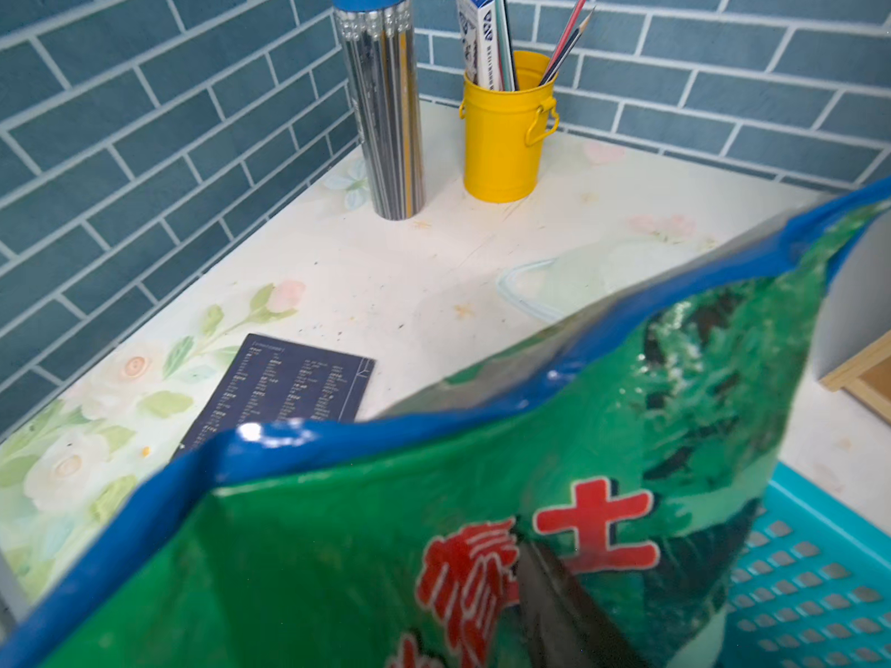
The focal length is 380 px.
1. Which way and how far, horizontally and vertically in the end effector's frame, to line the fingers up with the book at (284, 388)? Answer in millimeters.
left 114 millimeters, down 98 millimeters
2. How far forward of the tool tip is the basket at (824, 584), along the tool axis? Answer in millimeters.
58 millimeters
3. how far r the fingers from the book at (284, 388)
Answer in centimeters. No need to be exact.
27 centimeters
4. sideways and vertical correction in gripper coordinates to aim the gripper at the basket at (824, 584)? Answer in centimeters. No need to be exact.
right 21 centimeters, down 10 centimeters
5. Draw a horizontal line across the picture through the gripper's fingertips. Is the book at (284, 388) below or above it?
above
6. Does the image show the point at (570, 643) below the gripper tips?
yes
